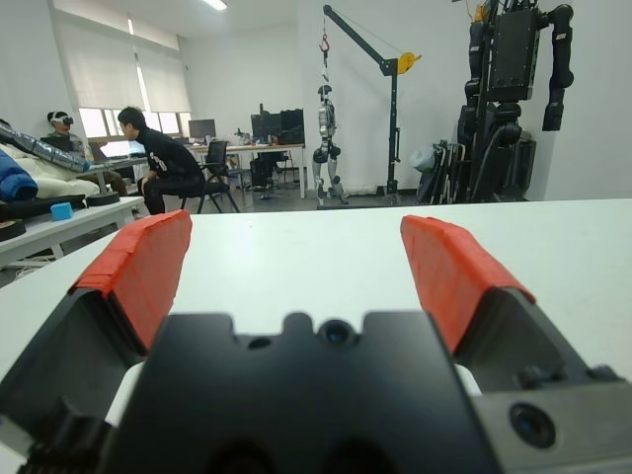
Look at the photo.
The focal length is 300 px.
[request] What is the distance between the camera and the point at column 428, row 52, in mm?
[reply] 2645
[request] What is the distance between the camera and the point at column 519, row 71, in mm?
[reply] 1283
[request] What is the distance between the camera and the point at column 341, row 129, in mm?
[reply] 3156
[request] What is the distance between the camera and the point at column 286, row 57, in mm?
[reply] 3775
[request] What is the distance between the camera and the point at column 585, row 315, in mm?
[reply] 262
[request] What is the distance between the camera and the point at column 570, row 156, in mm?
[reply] 1937
